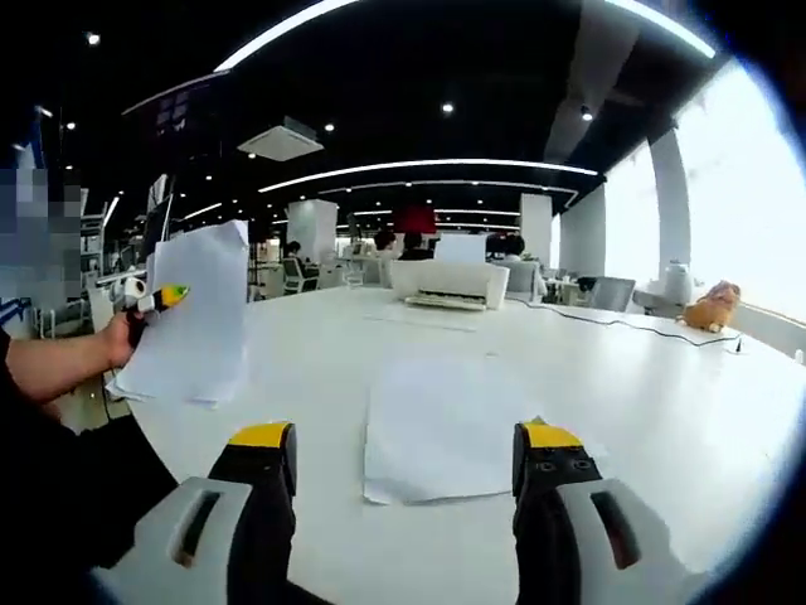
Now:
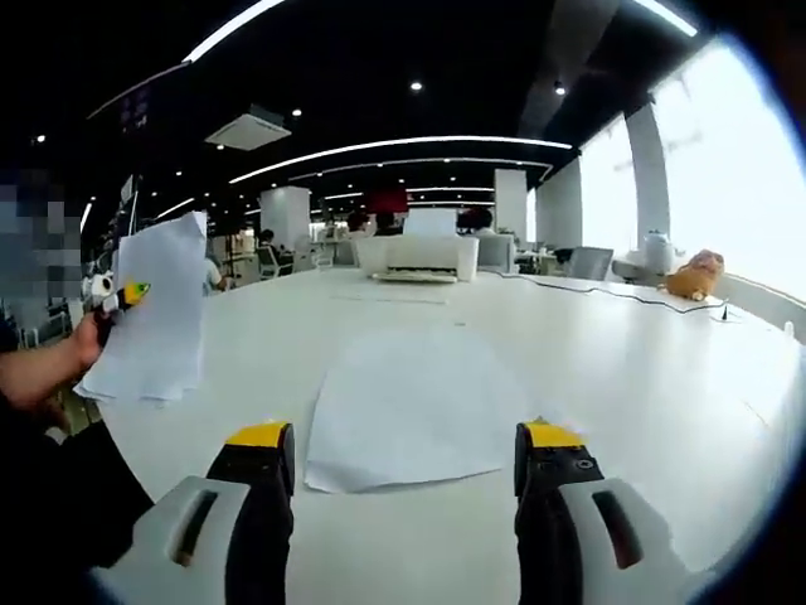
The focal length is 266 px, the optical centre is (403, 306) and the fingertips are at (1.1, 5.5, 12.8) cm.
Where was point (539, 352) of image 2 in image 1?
[565, 383]
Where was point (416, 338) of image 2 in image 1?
[452, 365]
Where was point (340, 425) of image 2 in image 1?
[392, 443]
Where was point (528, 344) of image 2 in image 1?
[554, 375]
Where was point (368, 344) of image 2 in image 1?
[409, 368]
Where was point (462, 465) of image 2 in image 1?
[493, 482]
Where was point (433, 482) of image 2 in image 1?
[472, 497]
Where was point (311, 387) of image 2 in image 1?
[358, 405]
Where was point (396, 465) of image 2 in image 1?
[443, 481]
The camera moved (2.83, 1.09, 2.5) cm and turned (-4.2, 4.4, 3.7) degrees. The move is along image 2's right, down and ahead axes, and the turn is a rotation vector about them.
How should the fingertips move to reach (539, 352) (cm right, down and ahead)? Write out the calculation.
In image 1: (565, 383)
Lens distortion: too large to triangulate
Estimated depth ~ 30.8 cm
Right of the camera ~ 17.6 cm
Down from the camera ~ 5.9 cm
Offset = (right, down, depth) - fingertips = (17.6, 5.9, 30.8) - (1.1, 5.5, 12.8) = (16.5, 0.4, 18.0) cm
Between the fingers? no
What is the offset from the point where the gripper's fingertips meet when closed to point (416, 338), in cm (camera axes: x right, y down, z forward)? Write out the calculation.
In image 1: (452, 365)
Lens distortion: small
Corrected for the turn = (452, 365) rotated by (4.2, -4.4, -3.7) degrees = (434, 342)
Shift in x = 434 - 416 = 18 px
Pixels from centre = 434 - 403 = 31 px
Depth = (focal length * move right - pixels from centre * move ahead) / shift = (266 * 2.83 - 31 * 2.5) / 18 = (752.78 - 77.5) / 18 = 675.28 / 18 = 37.5 cm
Right of the camera = (x - centre x) * depth / focal length = (416 - 403) * 37.5 / 266 = 1.8 cm
Down from the camera = (y - centre y) * depth / focal length = (338 - 306) * 37.5 / 266 = 4.5 cm
Offset = (right, down, depth) - fingertips = (1.8, 4.5, 37.5) - (1.1, 5.5, 12.8) = (0.7, -1.0, 24.7) cm
Between the fingers? no
